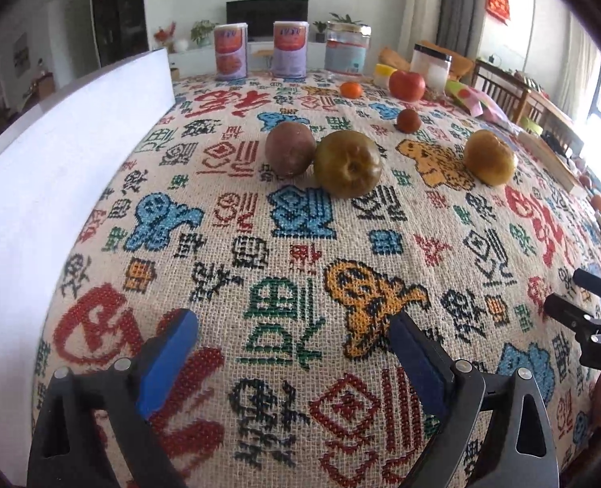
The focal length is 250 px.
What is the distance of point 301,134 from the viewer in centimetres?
16.8

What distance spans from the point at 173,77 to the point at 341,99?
2.680 m

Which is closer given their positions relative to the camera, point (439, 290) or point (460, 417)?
point (460, 417)

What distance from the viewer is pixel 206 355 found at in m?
0.104

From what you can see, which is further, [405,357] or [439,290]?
[439,290]

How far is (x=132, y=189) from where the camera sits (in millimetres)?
177

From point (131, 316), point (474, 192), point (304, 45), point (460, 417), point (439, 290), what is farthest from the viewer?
point (304, 45)

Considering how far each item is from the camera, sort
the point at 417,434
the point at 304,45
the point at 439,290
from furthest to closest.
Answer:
the point at 304,45 > the point at 439,290 > the point at 417,434

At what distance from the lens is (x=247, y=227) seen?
0.156 m

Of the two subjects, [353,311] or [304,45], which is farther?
[304,45]

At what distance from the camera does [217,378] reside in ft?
0.320

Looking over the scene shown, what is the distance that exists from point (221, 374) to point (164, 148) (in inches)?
8.99

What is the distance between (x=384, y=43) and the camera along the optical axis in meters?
2.006

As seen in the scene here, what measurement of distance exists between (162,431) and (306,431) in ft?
0.218

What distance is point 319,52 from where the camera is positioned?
81.88 inches

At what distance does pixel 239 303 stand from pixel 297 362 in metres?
0.042

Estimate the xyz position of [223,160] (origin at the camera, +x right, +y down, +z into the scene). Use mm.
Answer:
(-67, -74, 203)

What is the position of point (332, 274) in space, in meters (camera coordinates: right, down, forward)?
(0.018, 0.017, 0.137)

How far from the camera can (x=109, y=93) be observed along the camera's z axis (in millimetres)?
156

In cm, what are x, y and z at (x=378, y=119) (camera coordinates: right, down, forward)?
(10.5, -16.6, 28.9)

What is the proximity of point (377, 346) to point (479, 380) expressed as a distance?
0.196 feet

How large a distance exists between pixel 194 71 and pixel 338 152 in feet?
9.761

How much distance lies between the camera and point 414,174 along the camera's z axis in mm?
207
